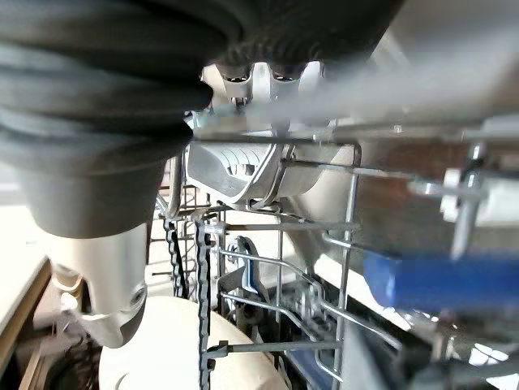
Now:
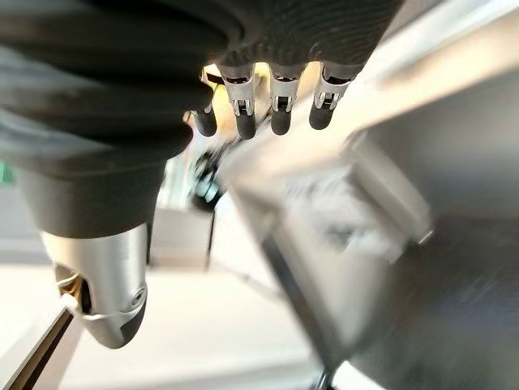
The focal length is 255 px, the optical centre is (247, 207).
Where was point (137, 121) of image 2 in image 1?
on the gripper
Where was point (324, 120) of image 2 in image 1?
moved
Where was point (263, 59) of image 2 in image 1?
on the gripper
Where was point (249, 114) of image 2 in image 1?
on the gripper
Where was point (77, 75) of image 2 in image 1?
on the gripper
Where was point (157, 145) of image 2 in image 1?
on the gripper
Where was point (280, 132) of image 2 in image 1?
moved
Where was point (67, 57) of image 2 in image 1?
on the gripper
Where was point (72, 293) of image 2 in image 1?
on the gripper
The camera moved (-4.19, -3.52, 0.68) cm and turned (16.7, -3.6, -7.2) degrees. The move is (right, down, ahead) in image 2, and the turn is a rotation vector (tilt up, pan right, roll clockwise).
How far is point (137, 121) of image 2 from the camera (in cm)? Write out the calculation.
In image 1: it moves with the camera, so can't triangulate
Depth ≈ 5.9 cm
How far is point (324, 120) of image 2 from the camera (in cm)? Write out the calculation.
In image 1: it moved, so can't triangulate
Depth ≈ 16.2 cm
